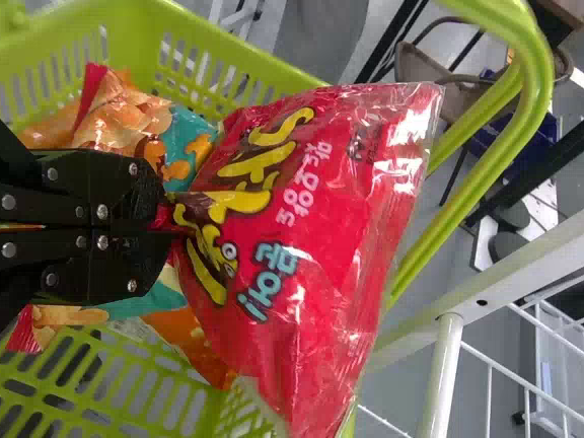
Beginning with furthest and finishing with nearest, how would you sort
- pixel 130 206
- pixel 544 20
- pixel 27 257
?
pixel 544 20
pixel 130 206
pixel 27 257

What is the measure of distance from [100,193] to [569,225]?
0.18m

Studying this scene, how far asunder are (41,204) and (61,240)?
0.039ft

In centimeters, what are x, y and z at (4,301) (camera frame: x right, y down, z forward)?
(-7.1, 2.1, 10.0)

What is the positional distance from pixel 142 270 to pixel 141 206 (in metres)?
0.02

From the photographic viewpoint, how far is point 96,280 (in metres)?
0.13

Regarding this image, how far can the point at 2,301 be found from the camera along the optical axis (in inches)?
3.92

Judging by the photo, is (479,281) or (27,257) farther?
(479,281)

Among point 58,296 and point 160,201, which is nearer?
point 58,296

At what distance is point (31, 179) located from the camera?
0.11m

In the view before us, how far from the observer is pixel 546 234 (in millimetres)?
173

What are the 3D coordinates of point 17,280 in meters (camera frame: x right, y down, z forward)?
(-0.071, 0.016, 0.105)

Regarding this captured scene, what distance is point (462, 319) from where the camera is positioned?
0.22 meters

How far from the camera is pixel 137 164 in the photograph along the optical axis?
14.8 centimetres

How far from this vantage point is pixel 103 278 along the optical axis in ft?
0.43

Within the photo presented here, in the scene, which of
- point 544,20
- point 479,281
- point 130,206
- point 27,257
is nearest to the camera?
point 27,257

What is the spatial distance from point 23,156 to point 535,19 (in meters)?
1.01

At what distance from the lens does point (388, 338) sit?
0.871 ft

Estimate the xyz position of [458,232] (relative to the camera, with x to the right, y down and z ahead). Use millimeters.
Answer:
(774, 64, 1826)

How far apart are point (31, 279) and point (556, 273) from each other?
0.644 ft

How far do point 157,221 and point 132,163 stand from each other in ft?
0.10

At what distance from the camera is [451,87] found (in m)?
1.57
